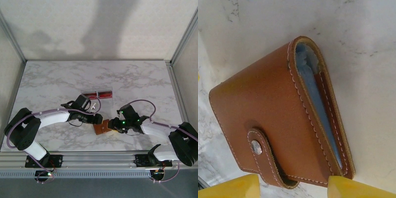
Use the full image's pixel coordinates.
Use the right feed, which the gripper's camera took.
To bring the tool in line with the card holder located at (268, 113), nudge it left.
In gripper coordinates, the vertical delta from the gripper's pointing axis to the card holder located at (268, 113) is 26mm up.
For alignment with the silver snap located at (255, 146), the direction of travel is left.
